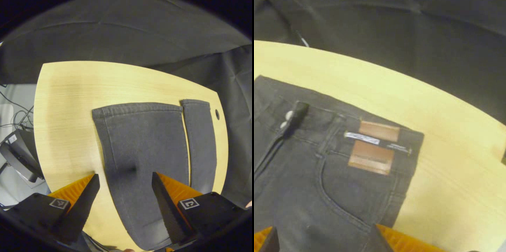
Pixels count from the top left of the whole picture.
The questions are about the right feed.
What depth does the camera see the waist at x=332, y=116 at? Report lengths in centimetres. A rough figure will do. 22 centimetres
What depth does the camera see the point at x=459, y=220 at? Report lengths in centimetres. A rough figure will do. 16 centimetres
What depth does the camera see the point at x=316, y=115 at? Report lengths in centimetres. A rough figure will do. 22 centimetres
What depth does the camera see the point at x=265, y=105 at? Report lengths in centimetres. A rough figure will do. 24 centimetres
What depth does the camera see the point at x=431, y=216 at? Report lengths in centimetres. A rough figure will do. 17 centimetres
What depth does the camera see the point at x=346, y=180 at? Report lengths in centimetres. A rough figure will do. 18 centimetres
